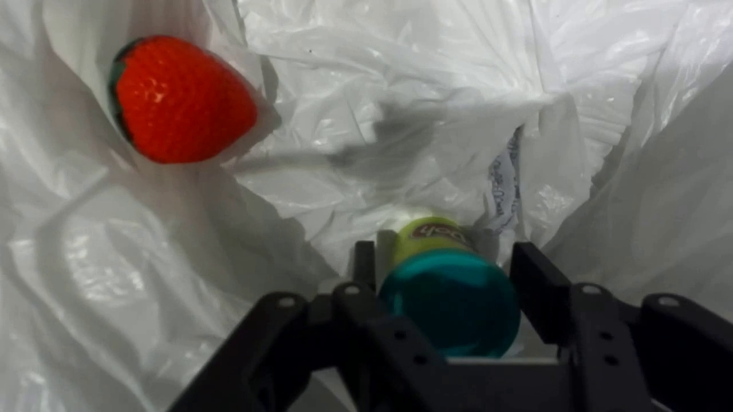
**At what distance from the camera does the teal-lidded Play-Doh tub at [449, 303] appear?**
14.4 centimetres

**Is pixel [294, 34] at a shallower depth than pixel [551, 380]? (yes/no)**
No

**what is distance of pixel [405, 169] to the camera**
18.1 centimetres

